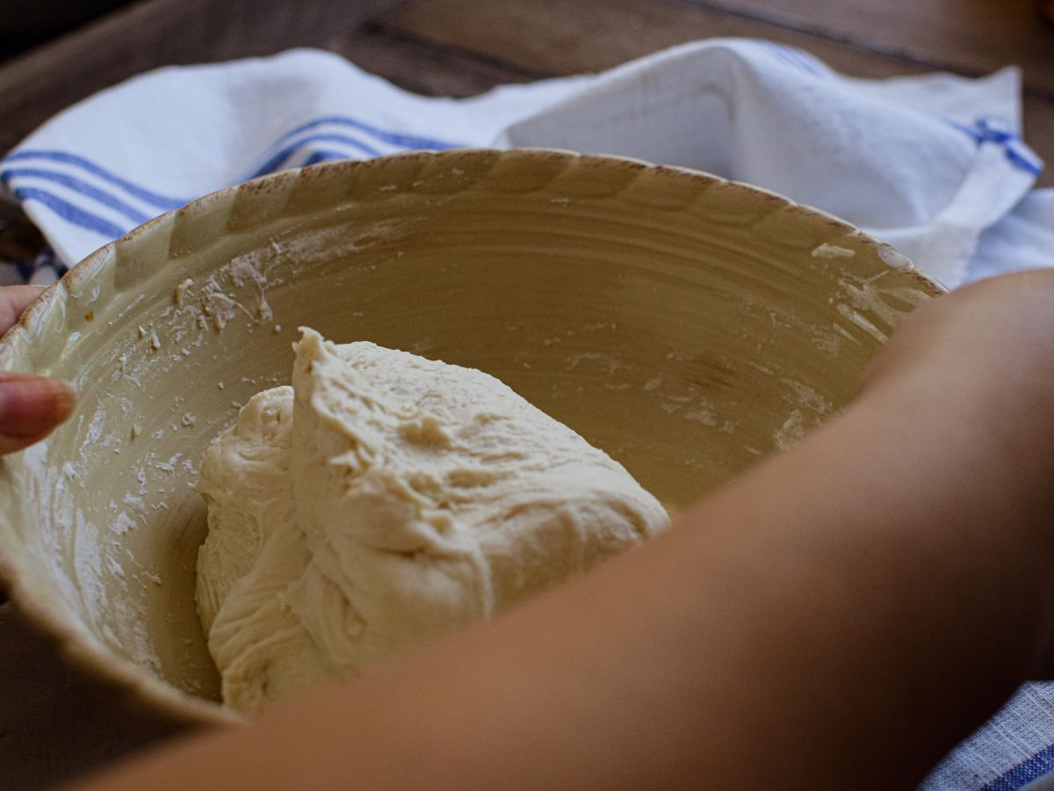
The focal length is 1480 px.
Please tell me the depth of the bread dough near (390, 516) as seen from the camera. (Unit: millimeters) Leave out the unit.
474
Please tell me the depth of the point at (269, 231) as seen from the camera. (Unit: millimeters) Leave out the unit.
584
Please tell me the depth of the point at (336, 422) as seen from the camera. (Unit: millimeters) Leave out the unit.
492
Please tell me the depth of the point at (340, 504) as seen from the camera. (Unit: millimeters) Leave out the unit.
483
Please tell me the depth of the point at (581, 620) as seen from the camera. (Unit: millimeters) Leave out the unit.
389
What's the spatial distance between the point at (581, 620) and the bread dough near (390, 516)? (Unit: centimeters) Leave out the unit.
10.5
